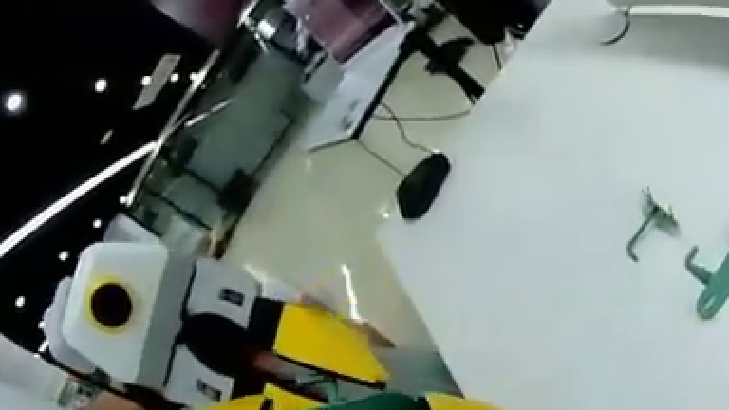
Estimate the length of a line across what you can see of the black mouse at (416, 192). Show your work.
Actual size ≈ 9.7 cm
Opposite edges: (402, 214), (442, 154)
Apparent size = √((442 - 402)² + (214 - 154)²) = 72 px
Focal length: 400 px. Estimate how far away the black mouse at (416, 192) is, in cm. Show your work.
Distance = focal length · actual size / apparent size = 400 · 9.7 / 72 = 53.9 cm
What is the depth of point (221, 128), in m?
4.972
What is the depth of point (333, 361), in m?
0.134
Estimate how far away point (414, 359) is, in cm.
35.2
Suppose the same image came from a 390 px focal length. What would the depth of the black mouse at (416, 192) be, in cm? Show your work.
Distance = focal length · actual size / apparent size = 390 · 9.7 / 72 = 52.5 cm
